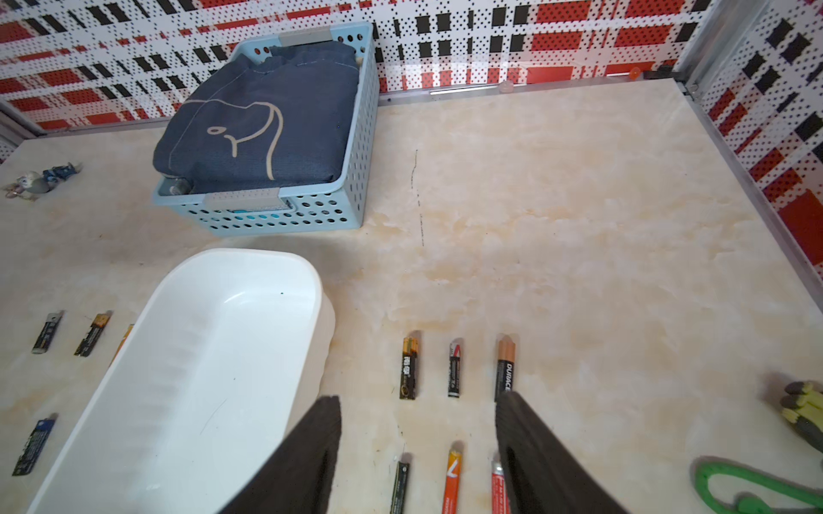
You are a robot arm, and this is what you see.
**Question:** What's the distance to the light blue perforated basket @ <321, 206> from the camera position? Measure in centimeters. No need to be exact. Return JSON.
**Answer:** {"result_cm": 31}

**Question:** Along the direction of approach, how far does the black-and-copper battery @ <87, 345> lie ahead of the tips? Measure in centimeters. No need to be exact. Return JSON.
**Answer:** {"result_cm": 17}

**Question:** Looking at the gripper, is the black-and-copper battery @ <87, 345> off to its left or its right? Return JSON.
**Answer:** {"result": "left"}

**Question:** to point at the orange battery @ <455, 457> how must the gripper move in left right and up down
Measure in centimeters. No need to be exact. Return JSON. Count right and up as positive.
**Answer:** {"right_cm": 3, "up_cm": -15}

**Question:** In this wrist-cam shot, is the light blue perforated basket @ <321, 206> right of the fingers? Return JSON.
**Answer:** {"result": false}

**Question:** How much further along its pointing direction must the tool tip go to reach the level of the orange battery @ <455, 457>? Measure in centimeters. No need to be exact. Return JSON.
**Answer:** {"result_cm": 7}

